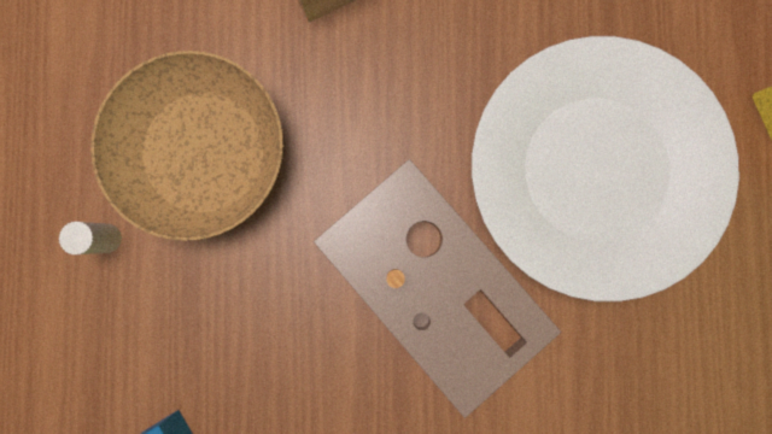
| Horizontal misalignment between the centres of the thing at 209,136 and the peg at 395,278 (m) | 0.144 |
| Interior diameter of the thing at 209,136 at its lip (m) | 0.108 |
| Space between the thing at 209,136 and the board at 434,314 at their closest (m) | 0.038 |
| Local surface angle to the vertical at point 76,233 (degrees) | 90 |
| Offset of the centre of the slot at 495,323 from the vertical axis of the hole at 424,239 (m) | 0.066 |
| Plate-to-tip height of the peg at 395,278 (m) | 0.008 |
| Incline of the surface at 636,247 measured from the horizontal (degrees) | 26 |
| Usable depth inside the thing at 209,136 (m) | 0.024 |
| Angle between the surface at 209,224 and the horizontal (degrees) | 55 |
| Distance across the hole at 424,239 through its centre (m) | 0.022 |
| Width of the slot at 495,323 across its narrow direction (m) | 0.014 |
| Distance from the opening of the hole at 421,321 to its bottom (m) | 0.012 |
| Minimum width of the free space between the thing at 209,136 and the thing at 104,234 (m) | 0.018 |
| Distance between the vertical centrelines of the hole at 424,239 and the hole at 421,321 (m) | 0.050 |
